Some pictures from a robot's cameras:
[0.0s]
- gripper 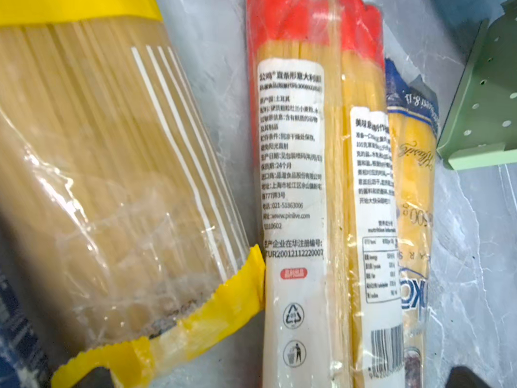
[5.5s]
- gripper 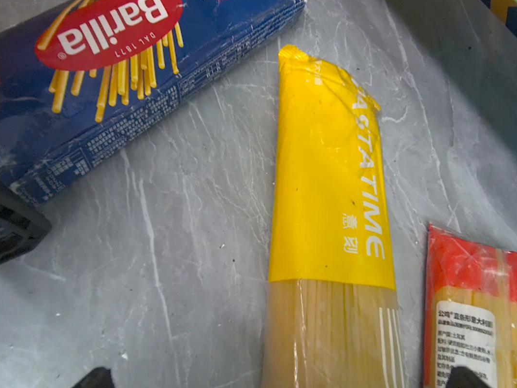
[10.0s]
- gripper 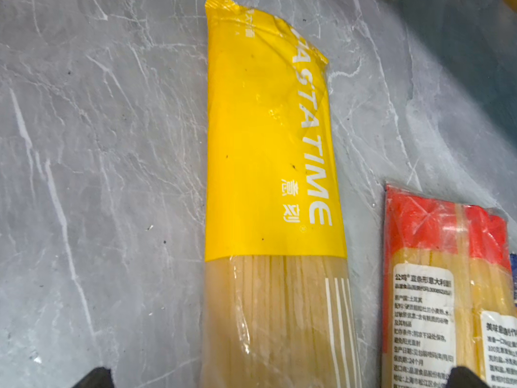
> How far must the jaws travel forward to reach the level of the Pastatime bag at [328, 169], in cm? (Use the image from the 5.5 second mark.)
12.3
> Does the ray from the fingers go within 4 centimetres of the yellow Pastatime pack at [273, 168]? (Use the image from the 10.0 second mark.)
Yes.
